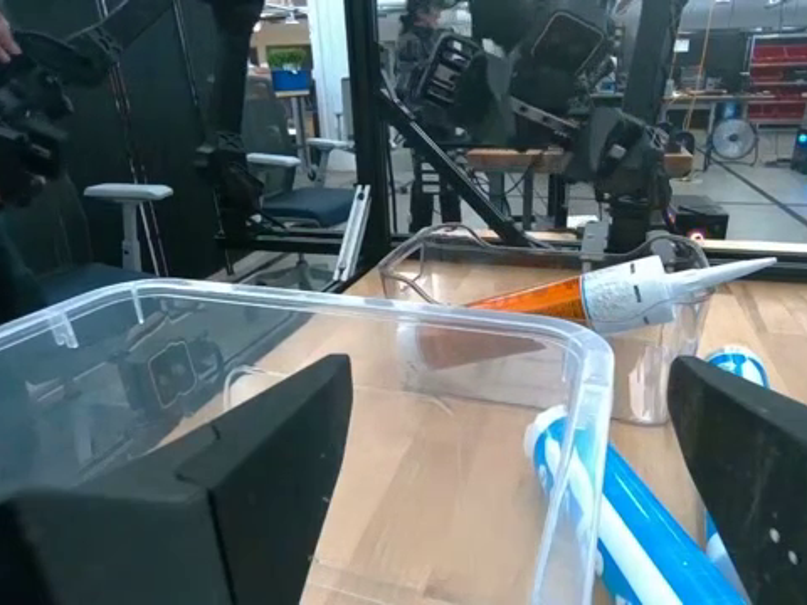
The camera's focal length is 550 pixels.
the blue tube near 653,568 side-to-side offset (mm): 78 to the right
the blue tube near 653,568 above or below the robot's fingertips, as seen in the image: below
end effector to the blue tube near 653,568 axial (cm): 9
